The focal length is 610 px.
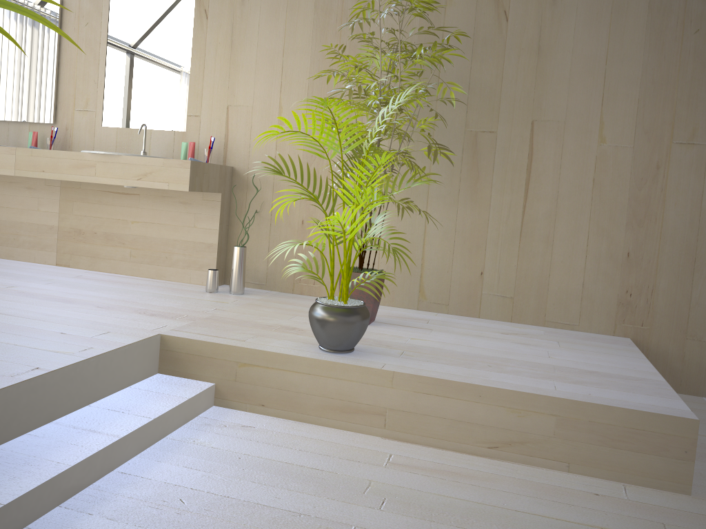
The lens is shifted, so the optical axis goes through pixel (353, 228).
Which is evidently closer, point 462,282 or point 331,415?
point 331,415

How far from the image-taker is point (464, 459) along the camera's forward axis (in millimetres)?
2211

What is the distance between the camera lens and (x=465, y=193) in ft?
11.7

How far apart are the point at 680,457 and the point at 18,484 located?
205 centimetres

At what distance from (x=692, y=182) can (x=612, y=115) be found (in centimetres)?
55

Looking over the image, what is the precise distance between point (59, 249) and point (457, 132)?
9.10 feet

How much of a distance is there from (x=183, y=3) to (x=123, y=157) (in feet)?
3.88

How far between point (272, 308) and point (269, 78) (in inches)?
58.9

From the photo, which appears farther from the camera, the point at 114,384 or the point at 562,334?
the point at 562,334

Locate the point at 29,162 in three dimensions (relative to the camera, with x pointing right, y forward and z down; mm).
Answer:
(-1975, 3732, -402)

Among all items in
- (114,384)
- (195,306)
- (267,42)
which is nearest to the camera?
(114,384)

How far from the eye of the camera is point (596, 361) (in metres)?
2.75

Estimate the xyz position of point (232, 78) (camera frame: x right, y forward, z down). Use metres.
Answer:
(-0.78, 3.94, -0.96)

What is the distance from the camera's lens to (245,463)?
6.66ft

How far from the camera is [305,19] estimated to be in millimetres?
3800

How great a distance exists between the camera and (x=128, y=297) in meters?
3.30

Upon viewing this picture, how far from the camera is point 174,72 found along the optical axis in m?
4.05

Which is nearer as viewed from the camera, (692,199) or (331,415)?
(331,415)

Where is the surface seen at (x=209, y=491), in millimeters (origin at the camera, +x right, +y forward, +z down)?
(-429, 1830, 791)

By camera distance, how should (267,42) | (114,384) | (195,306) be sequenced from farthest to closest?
1. (267,42)
2. (195,306)
3. (114,384)

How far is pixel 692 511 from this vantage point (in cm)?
196

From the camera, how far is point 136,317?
2865 millimetres

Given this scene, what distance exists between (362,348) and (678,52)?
233cm
